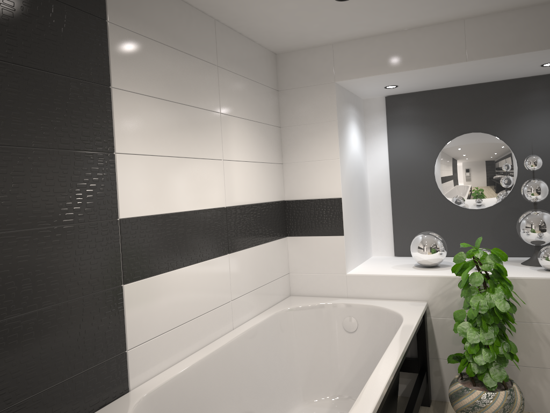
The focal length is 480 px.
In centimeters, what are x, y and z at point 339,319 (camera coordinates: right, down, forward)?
(45, 90, 332)

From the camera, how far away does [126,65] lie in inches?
83.1

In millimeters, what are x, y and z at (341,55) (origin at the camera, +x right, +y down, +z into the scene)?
(483, -978, 3436)

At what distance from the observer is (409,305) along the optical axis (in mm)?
3137

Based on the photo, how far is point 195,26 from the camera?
8.66ft

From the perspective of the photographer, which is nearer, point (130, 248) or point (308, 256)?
point (130, 248)

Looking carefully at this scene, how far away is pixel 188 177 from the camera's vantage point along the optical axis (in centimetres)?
250

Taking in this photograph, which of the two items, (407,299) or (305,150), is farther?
(305,150)

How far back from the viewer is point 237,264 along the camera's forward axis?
2.92 metres

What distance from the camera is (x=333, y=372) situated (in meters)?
3.29

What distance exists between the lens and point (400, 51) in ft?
10.7

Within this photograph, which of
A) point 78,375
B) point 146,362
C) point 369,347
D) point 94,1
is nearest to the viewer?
point 78,375

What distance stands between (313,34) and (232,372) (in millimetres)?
2206

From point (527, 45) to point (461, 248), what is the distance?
1.67 meters

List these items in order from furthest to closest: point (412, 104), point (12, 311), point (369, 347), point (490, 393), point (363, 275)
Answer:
point (412, 104) > point (363, 275) > point (369, 347) > point (490, 393) > point (12, 311)

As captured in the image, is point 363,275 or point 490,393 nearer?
point 490,393

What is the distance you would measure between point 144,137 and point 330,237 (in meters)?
1.76

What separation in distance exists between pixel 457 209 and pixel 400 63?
4.49ft

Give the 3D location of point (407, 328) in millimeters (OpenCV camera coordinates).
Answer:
(741, 766, 2655)

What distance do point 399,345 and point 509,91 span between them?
7.84 feet

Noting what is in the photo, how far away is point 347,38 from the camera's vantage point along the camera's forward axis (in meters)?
3.38

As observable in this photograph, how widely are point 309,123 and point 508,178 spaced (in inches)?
64.2

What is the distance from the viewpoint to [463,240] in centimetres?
390
